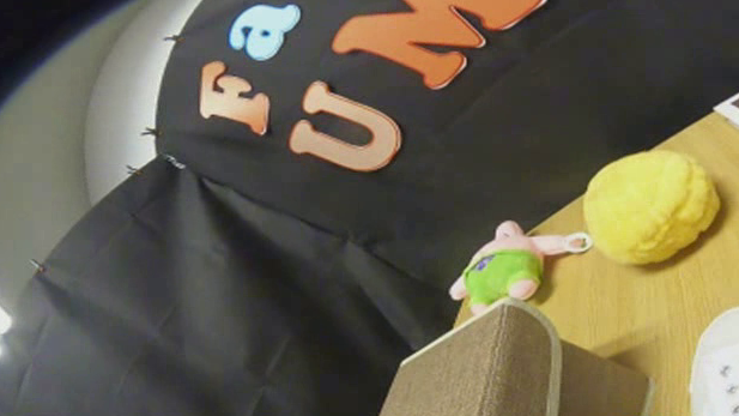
From where the picture was taken, the yellow plush ball at pixel x=650, y=208 is about 21.4 centimeters away.
Measured point to point, pixel x=224, y=342 and the yellow plush ball at pixel x=650, y=208 are 93.9 centimeters apart.
Of pixel x=684, y=137 and pixel x=224, y=342, the one with the larger depth is pixel x=224, y=342.
